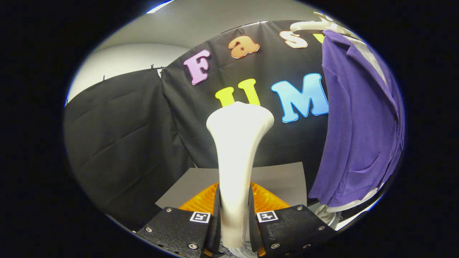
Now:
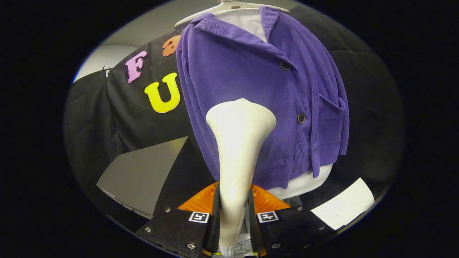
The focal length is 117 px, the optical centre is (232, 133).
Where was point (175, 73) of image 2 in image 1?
[253, 80]
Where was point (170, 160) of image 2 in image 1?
[298, 191]
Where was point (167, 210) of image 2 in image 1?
on the gripper
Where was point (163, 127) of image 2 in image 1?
hidden
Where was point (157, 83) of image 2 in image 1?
[231, 88]
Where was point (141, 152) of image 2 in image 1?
hidden
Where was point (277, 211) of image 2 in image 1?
on the gripper
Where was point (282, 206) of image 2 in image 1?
on the gripper
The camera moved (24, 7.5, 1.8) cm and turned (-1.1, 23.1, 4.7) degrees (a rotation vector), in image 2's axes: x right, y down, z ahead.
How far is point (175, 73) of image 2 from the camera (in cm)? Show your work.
In image 1: (253, 80)
Lens distortion: too large to triangulate
Depth ≈ 69.1 cm
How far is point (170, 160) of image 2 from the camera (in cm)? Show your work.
In image 1: (298, 191)
Lens distortion: too large to triangulate
Depth ≈ 27.0 cm
